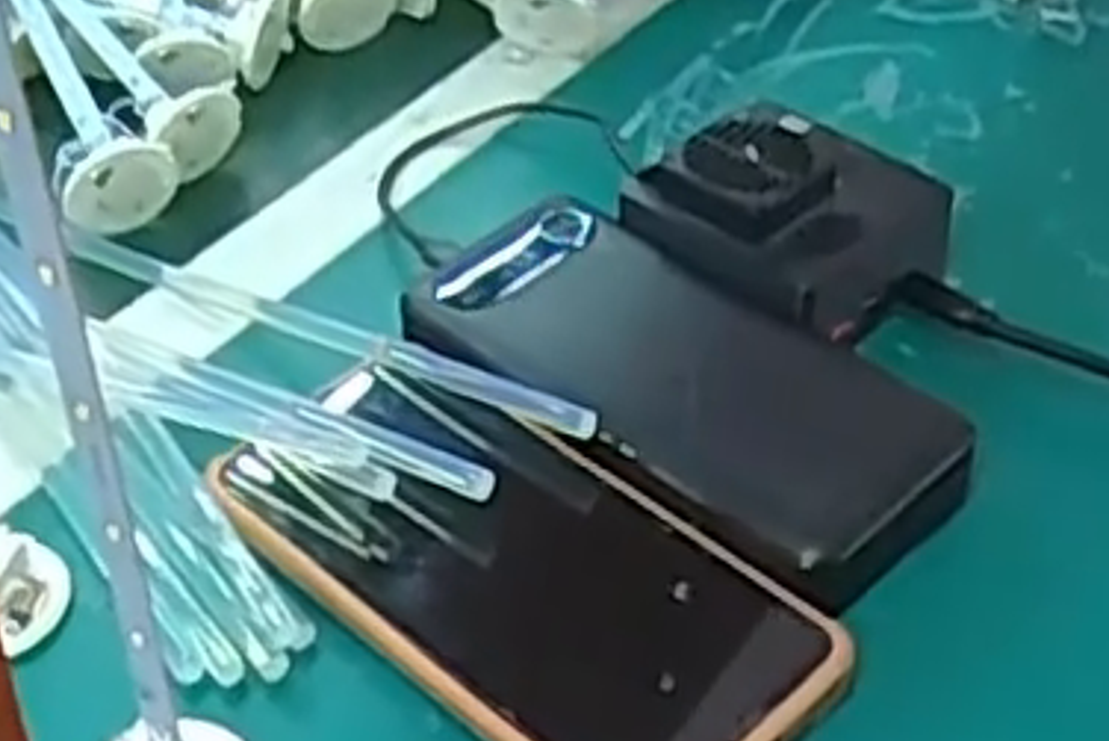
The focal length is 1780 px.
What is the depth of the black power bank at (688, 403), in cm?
49.8
